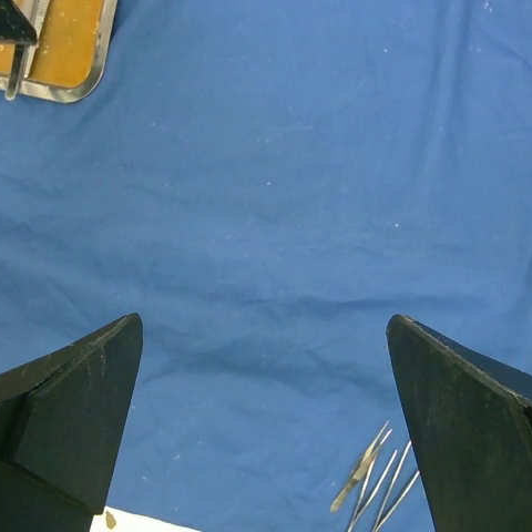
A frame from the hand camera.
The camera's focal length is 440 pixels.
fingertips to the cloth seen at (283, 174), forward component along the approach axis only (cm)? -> 23.8 centimetres
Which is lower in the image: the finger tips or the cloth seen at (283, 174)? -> the finger tips
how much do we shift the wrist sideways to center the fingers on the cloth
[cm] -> right 1.4 centimetres
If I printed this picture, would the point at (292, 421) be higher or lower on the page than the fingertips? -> lower
